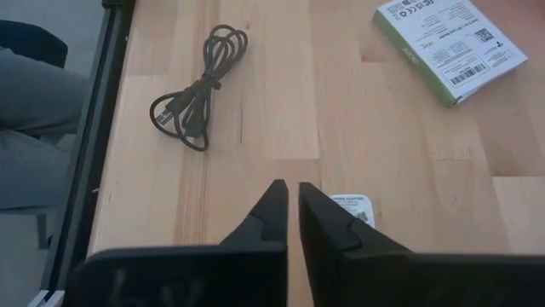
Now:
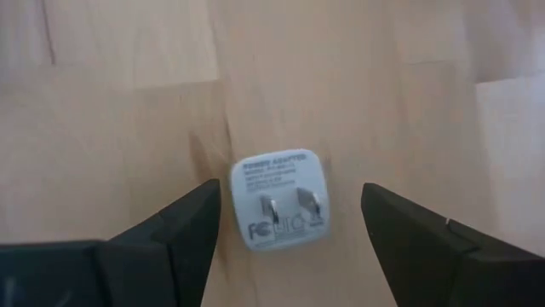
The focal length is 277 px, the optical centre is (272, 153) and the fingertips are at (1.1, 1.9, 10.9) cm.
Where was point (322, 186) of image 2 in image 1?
[371, 215]
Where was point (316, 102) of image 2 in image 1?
[374, 176]
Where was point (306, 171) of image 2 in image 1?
[362, 206]
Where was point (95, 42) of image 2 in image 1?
[260, 134]
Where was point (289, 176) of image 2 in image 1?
[354, 207]
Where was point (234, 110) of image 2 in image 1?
[326, 175]
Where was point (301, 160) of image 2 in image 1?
[360, 200]
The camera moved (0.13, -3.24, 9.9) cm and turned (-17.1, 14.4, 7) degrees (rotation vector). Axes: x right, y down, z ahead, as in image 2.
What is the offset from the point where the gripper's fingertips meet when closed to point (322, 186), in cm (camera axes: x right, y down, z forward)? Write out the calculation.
In image 1: (371, 215)
Lens distortion: small
Without the rotation = (371, 215) rotated by (17.1, -14.4, -7) degrees = (298, 122)
Parallax in y = 122 - 186 = -64 px
Pixels from centre = 122 - 153 = -31 px
Depth = (focal length * move down - pixels from centre * move ahead) / parallax = (277 * (-3.24) - (-31) * 9.9) / (-64) = (-897.48 - (-306.9)) / (-64) = -590.58 / (-64) = 9.2 cm
Right of the camera = (x - centre x) * depth / focal length = (322 - 272) * 9.2 / 277 = 1.7 cm
Down from the camera = (y - centre y) * depth / focal length = (186 - 153) * 9.2 / 277 = 1.1 cm
From the fingertips = (right, down, depth) - fingertips = (1.7, 1.1, 9.2) - (1.1, 1.9, 10.9) = (0.6, -0.8, -1.7) cm
Between the fingers? maybe
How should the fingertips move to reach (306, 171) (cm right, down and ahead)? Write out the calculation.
In image 1: (362, 206)
Lens distortion: small
Without the rotation = (362, 206) rotated by (17.1, -14.4, -7) degrees = (289, 115)
Parallax in y = 115 - 171 = -56 px
Pixels from centre = 115 - 153 = -38 px
Depth = (focal length * move down - pixels from centre * move ahead) / parallax = (277 * (-3.24) - (-38) * 9.9) / (-56) = (-897.48 - (-376.2)) / (-56) = -521.28 / (-56) = 9.3 cm
Right of the camera = (x - centre x) * depth / focal length = (306 - 272) * 9.3 / 277 = 1.1 cm
Down from the camera = (y - centre y) * depth / focal length = (171 - 153) * 9.3 / 277 = 0.6 cm
From the fingertips = (right, down, depth) - fingertips = (1.1, 0.6, 9.3) - (1.1, 1.9, 10.9) = (0.0, -1.3, -1.6) cm
Between the fingers? maybe
